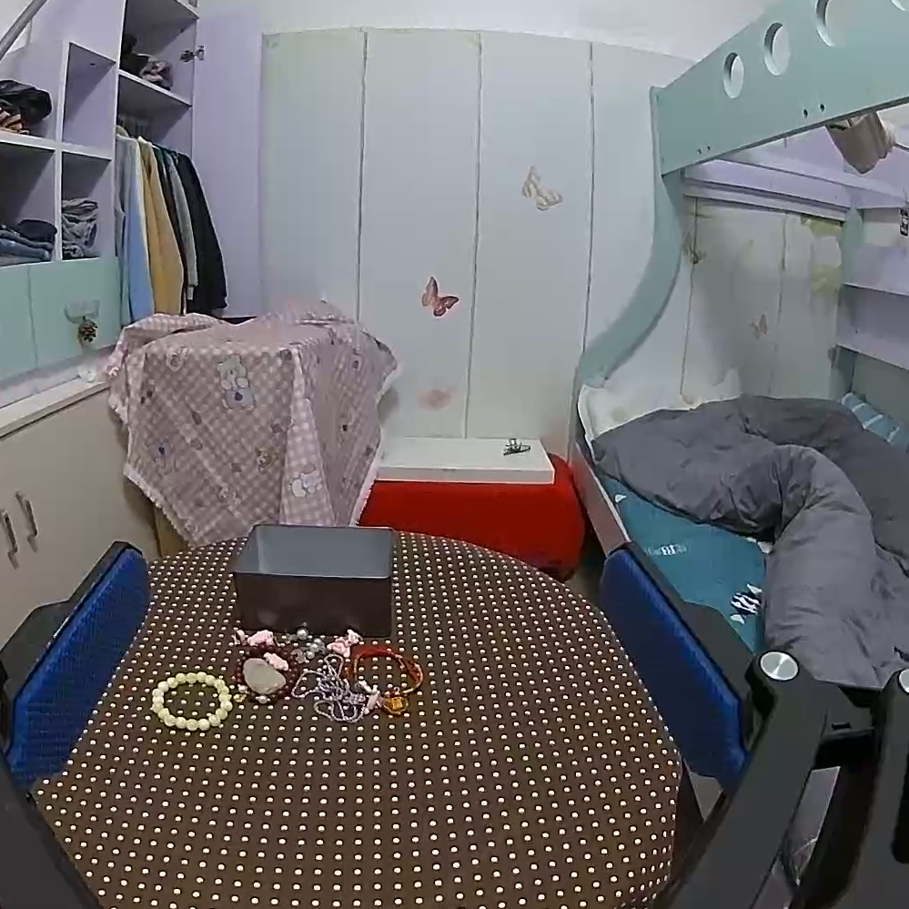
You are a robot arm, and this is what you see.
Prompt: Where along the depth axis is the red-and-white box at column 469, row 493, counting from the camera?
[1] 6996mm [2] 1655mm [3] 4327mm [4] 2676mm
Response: [2]

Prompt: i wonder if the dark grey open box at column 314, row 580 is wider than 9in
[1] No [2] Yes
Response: [1]

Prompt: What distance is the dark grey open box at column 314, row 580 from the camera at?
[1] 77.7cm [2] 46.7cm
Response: [2]

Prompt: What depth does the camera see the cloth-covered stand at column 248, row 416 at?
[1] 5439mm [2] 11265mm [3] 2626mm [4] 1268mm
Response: [4]

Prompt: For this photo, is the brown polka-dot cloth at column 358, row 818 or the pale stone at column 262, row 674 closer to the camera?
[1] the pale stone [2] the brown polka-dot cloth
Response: [2]

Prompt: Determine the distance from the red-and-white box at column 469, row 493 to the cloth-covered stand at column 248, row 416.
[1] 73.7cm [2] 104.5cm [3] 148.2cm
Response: [1]

